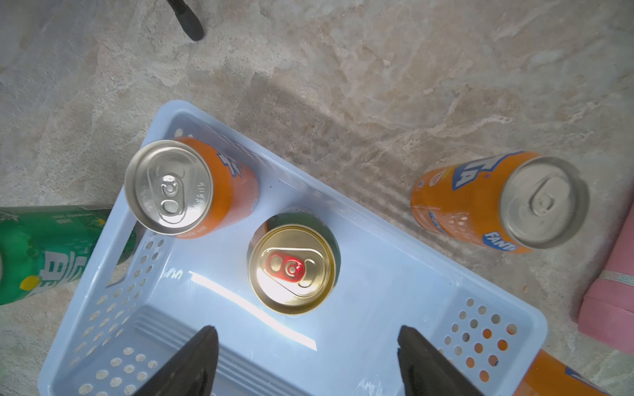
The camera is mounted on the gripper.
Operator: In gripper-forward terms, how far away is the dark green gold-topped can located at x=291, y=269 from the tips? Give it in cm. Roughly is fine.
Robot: About 5cm
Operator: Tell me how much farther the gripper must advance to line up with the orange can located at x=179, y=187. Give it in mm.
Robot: About 68mm
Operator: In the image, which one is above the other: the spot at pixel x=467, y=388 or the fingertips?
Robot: The fingertips
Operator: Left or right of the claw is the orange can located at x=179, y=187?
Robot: Left
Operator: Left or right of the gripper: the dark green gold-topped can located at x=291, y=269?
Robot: Left
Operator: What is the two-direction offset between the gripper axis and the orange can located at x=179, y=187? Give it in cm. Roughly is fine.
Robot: 8cm to the left / 4cm up
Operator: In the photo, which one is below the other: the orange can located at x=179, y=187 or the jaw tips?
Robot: The jaw tips
